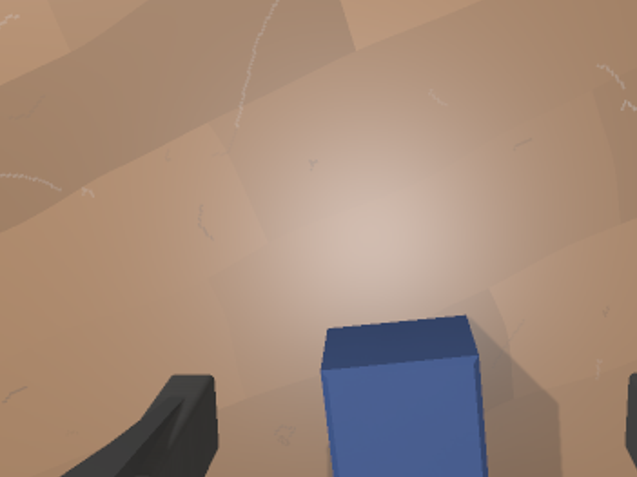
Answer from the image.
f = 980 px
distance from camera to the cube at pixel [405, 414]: 7.0 in
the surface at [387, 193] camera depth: 7.8 in
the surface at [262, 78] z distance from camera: 7.7 in
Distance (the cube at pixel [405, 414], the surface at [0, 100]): 3.9 in
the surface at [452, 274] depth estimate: 7.9 in
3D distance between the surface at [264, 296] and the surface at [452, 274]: 1.5 in
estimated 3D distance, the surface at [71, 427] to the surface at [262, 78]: 3.3 in
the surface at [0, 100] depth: 7.8 in
